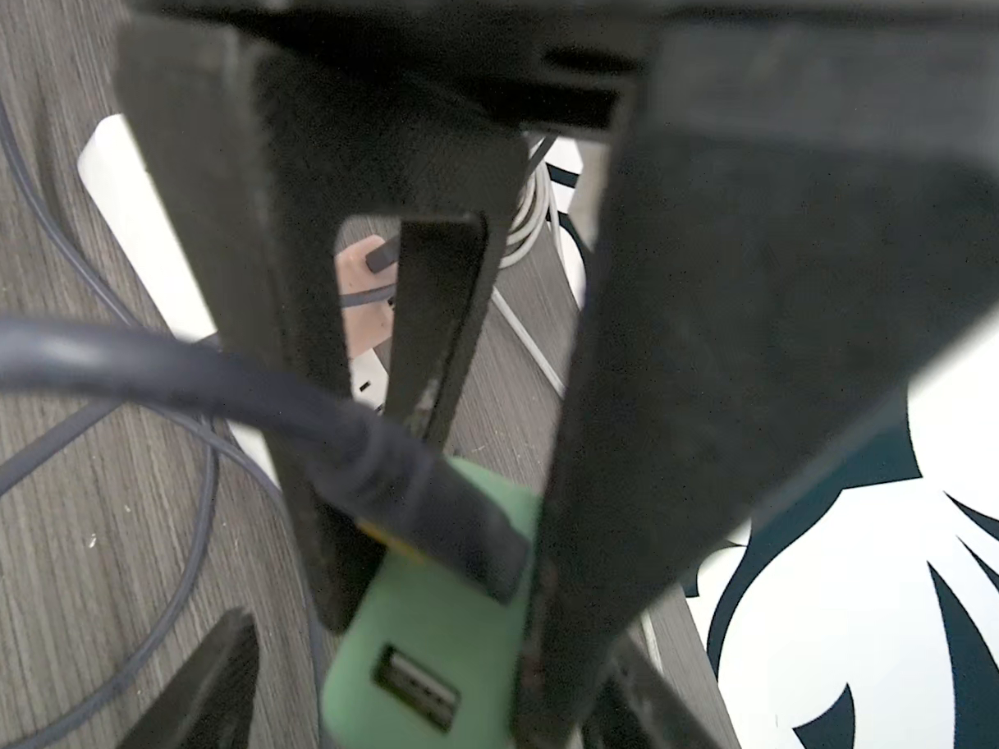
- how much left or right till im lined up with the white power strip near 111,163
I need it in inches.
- Left by 5.1 inches.
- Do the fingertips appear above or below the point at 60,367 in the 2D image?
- Below.
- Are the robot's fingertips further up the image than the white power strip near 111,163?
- No.
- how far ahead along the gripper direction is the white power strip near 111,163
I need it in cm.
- 16.6 centimeters.
